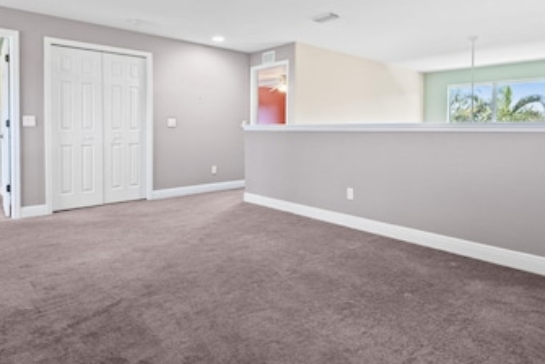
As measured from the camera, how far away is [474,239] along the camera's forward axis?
3144 mm

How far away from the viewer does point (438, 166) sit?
3.31 m

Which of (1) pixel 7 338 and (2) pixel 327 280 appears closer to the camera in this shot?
(1) pixel 7 338

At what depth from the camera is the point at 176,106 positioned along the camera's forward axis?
5.81 m

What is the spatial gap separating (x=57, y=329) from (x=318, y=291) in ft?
4.79

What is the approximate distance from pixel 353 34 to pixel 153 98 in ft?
10.5

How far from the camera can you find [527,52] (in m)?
6.50

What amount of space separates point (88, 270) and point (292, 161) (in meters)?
2.54

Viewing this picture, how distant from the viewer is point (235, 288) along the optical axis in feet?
8.33

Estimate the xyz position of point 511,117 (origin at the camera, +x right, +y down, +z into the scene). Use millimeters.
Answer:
(5130, -1455, 8020)

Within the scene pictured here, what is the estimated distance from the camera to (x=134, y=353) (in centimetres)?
185

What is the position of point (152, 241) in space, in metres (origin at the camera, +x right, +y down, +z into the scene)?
(-1.11, 0.50, 3.56)

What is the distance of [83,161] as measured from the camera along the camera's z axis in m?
5.02

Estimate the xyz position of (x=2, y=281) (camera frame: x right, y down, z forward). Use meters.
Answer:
(-1.82, 0.64, 2.63)

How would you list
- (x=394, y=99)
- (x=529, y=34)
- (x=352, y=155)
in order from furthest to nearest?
(x=394, y=99) → (x=529, y=34) → (x=352, y=155)

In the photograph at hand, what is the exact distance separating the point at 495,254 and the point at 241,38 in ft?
14.4

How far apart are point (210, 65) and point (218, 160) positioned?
162 cm

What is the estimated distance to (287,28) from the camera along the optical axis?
16.8 feet

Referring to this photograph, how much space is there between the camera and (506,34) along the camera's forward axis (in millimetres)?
5350

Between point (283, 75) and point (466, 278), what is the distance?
201 inches

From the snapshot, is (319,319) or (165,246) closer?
(319,319)

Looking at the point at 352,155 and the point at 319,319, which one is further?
the point at 352,155

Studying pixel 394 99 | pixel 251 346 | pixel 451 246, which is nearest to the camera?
pixel 251 346
